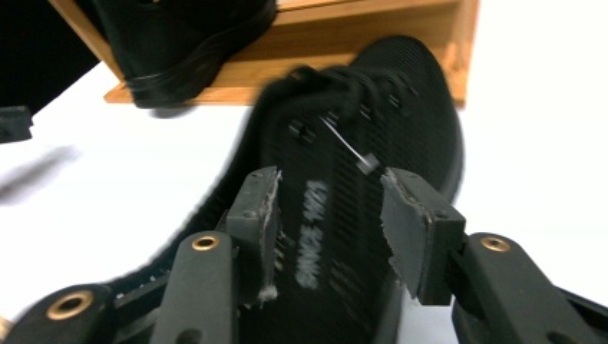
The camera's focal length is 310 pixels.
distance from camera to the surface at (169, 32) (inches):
12.7
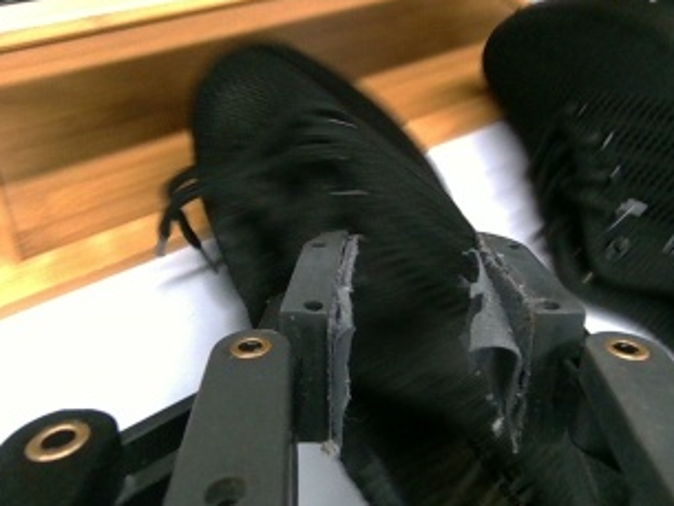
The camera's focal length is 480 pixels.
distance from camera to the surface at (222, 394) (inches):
2.4
